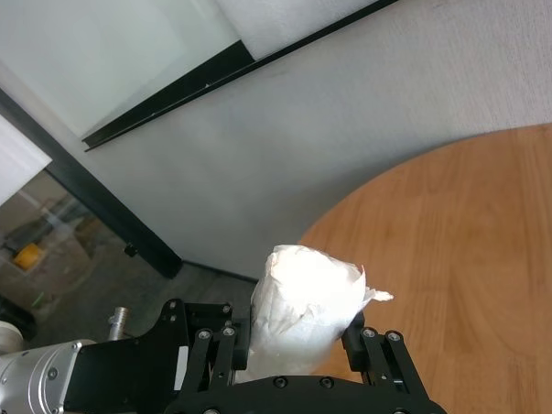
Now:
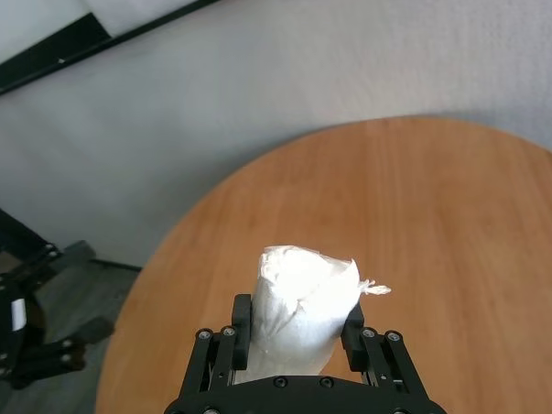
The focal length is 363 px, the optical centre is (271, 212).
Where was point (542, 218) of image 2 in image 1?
out of view
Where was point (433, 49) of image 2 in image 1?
out of view
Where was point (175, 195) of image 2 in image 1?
[294, 208]
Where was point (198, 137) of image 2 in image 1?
[324, 151]
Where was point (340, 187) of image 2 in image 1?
[488, 198]
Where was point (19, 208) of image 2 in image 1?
[152, 217]
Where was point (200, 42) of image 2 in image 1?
[338, 59]
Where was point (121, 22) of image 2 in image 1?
[266, 46]
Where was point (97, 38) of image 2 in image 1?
[242, 62]
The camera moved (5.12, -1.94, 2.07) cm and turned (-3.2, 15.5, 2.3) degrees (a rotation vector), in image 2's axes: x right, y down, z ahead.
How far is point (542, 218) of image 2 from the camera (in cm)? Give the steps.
Same point in image 1: out of view, so can't triangulate
Depth by eye ≈ 34.0 cm
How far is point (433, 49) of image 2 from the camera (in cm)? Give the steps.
Same point in image 1: out of view, so can't triangulate
Depth by eye ≈ 44.1 cm
